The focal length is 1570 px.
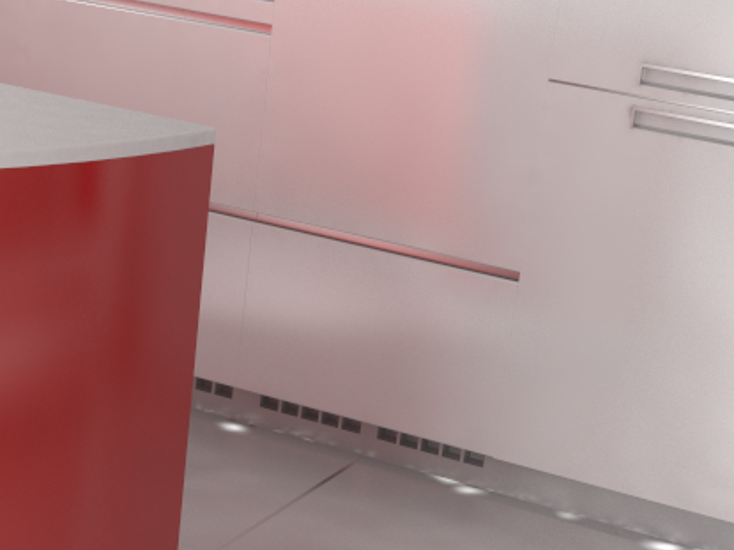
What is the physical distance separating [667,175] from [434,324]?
575 millimetres

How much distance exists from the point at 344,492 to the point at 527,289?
550mm

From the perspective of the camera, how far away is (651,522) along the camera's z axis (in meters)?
3.09

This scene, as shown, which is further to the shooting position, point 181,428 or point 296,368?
point 296,368

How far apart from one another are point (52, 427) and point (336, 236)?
1.52 m

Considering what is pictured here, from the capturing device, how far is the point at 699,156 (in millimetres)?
2868

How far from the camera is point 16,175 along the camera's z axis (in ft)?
5.41

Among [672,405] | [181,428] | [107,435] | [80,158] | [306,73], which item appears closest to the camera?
[80,158]

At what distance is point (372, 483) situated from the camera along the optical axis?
320cm

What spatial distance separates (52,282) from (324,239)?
5.05 ft

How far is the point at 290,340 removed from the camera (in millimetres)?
3317

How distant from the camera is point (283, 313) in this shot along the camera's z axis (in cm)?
331

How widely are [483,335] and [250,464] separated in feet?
1.82

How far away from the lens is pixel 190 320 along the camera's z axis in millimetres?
1950

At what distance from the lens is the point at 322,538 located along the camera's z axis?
291 centimetres

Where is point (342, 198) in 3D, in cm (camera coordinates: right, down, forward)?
(-5, -15, 321)

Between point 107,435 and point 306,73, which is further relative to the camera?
point 306,73

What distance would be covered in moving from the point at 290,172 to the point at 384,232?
239 millimetres

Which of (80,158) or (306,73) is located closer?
(80,158)

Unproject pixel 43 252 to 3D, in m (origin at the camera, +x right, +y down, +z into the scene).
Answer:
(-0.34, -0.02, 1.70)

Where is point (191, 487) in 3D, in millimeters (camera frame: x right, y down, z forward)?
(-341, 416, 3082)

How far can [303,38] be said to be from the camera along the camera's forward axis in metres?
3.18

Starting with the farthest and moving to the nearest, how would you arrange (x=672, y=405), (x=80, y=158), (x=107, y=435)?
1. (x=672, y=405)
2. (x=107, y=435)
3. (x=80, y=158)
